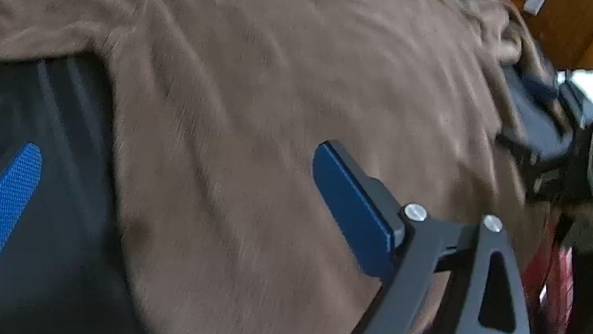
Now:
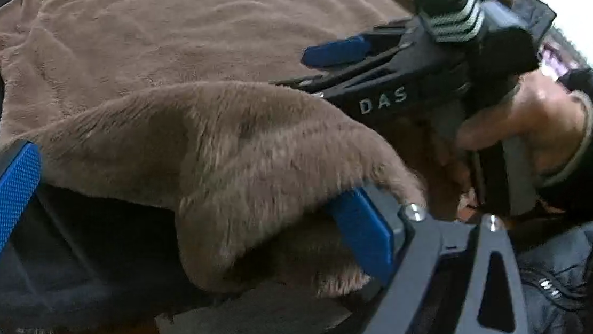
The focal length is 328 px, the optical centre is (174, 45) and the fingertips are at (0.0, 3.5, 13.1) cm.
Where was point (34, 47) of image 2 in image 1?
[151, 35]
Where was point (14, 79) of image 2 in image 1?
[130, 85]
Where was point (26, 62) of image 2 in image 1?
[143, 61]
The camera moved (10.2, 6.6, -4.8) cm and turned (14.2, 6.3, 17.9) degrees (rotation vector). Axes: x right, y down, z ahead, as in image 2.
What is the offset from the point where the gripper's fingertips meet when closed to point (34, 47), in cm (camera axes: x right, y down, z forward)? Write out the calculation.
Same point in image 1: (151, 35)
Lens distortion: too large to triangulate
Depth ≈ 31.4 cm
Right of the camera ≈ -14.3 cm
Down from the camera ≈ 0.2 cm
Offset = (right, down, depth) - fingertips = (-14.3, 0.2, 31.4) - (0.0, 3.5, 13.1) = (-14.3, -3.3, 18.3) cm
Between the fingers? no
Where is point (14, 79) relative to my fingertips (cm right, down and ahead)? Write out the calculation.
Same point in image 1: (130, 85)
Lens distortion: noticeable, but triangulation still works here
Without the rotation = (130, 85) rotated by (-14.2, -6.3, -17.9) degrees = (118, 191)
Parallax in y = 191 - 79 = 112 px
Pixels from centre = 191 - 45 = 146 px
Depth = (focal length * move down - pixels from centre * move ahead) / parallax = (328 * 6.6 - 146 * (-4.8)) / 112 = (2164.8 - (-700.8)) / 112 = 2865.6 / 112 = 25.6 cm
Right of the camera ≈ -13.7 cm
Down from the camera ≈ 2.9 cm
Offset = (right, down, depth) - fingertips = (-13.7, 2.9, 25.6) - (0.0, 3.5, 13.1) = (-13.7, -0.6, 12.5) cm
Between the fingers? no
